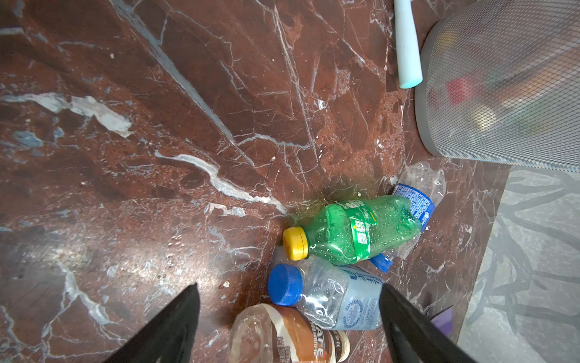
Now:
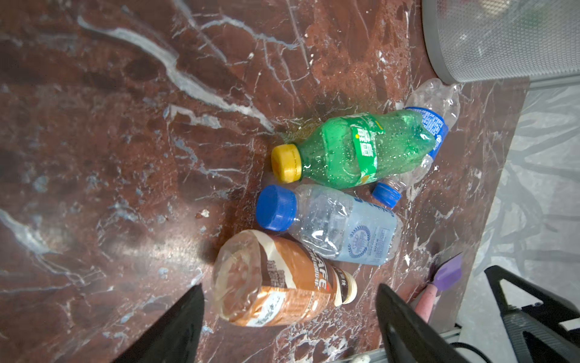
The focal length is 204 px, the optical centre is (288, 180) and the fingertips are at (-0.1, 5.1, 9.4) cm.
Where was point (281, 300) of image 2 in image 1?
out of view
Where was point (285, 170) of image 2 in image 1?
[294, 251]
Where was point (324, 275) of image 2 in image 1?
[322, 343]
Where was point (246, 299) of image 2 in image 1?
out of view
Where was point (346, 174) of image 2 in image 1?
[344, 258]
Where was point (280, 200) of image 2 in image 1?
[289, 281]
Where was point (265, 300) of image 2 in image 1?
out of view
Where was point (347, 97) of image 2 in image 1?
[348, 178]
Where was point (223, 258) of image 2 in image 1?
[239, 327]
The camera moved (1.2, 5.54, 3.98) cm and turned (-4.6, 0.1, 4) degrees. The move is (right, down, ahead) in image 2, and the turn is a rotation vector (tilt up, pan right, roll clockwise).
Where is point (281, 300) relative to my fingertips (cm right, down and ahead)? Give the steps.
Same point in image 1: out of view, so can't triangulate
Depth by eye: about 12.9 cm
Right of the camera: about -0.5 cm
Down from the camera: about 7.1 cm
From the fingertips = (right, down, depth) - fingertips = (-0.5, 7.1, 12.9) - (-0.1, 5.1, 9.4) = (-0.4, 2.0, 3.5) cm
Would the fingertips close on that exact spot? no
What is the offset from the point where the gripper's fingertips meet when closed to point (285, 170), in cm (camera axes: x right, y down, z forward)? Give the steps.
Same point in image 1: (294, 251)
Lens distortion: small, but non-square pixels can throw off triangulation
Depth by eye: about 15.9 cm
Right of the camera = (x - centre x) * depth / focal length = (285 - 288) * 15.9 / 204 = -0.2 cm
Down from the camera = (y - centre y) * depth / focal length = (170 - 180) * 15.9 / 204 = -0.8 cm
From the fingertips = (right, down, depth) - fingertips = (-0.2, -0.8, 15.9) - (-0.1, 5.1, 9.4) = (-0.1, -5.9, 6.5) cm
Would the fingertips close on that exact spot? no
